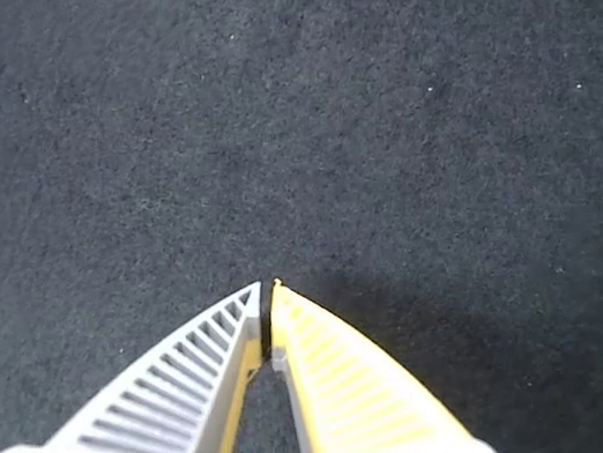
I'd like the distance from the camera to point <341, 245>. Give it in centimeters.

14.4

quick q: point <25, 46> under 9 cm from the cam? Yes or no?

no

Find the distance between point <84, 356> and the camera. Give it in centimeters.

14.8

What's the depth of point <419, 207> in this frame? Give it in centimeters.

14.3

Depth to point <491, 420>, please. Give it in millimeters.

134

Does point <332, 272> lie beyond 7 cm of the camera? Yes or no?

yes

